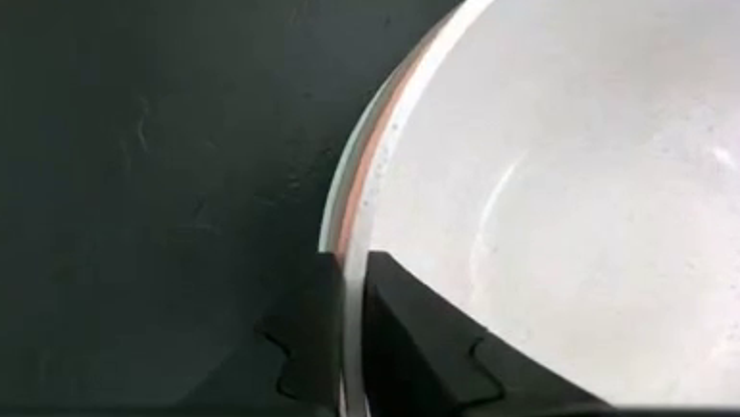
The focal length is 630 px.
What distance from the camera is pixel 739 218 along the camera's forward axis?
0.532 feet

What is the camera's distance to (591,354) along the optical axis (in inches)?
6.20

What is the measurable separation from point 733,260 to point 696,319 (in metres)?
0.017

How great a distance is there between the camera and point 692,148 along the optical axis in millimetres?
159

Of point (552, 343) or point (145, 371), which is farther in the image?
point (145, 371)

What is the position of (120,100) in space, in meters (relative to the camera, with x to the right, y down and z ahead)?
(-0.082, -0.035, 0.195)

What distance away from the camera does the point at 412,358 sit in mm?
73

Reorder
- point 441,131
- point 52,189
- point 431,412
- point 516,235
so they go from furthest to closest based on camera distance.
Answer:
point 52,189 > point 516,235 > point 441,131 > point 431,412

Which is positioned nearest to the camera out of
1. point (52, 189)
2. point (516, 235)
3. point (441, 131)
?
point (441, 131)

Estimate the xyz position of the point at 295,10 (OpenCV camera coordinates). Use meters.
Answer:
(-0.025, -0.065, 0.201)

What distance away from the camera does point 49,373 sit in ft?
0.643

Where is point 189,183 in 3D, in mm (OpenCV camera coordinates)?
(-60, -8, 199)

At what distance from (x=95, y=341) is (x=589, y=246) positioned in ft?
0.498

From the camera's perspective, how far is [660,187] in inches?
6.30

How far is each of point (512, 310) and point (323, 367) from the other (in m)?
0.094

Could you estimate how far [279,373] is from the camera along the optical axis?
64 mm

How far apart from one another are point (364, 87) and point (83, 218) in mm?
102

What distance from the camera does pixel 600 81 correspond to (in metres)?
0.149

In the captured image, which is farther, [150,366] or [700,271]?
[150,366]

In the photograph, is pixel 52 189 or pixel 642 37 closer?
pixel 642 37

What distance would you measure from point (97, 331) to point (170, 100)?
0.262ft

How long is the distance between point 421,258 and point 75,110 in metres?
0.128

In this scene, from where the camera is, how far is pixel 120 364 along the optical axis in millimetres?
199
